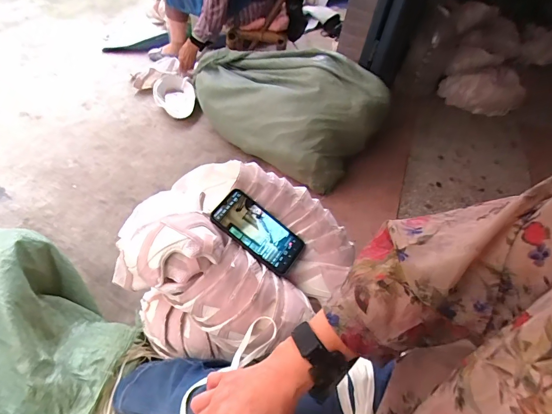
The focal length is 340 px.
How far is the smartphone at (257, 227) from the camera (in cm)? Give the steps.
Edges: (221, 201), (295, 262)
Real size across the view ≈ 16.7 cm
Apparent size = √((295 - 221)² + (262 - 201)²) = 96 px
Distance = focal length × real size / apparent size = 340 × 16.7 / 96 = 59.1 cm
